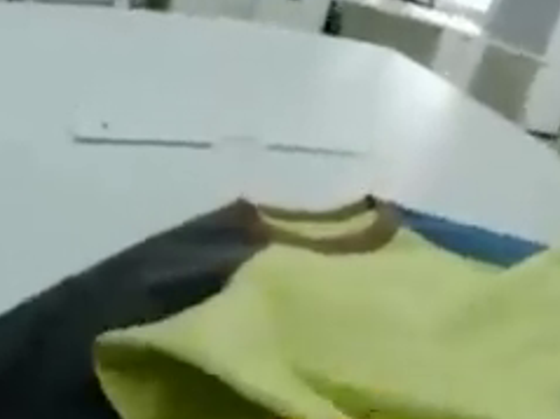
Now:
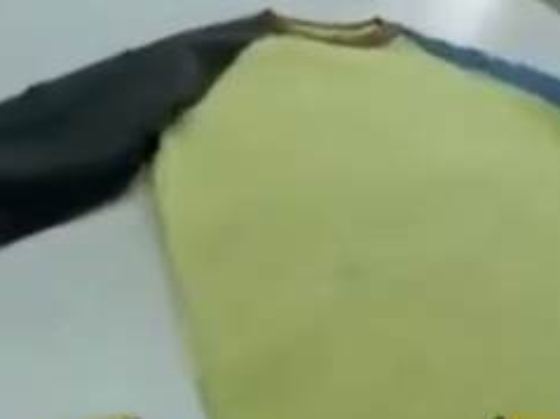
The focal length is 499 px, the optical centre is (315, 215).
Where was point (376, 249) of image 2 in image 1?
out of view
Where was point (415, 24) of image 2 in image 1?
[406, 194]
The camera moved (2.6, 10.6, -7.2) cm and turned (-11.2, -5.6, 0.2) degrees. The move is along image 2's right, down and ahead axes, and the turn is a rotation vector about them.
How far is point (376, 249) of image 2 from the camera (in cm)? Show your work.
Same point in image 1: out of view, so can't triangulate
Estimated depth ≈ 24.2 cm
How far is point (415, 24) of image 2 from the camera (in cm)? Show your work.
Same point in image 1: (406, 194)
Lens distortion: too large to triangulate
Estimated depth ≈ 51.7 cm
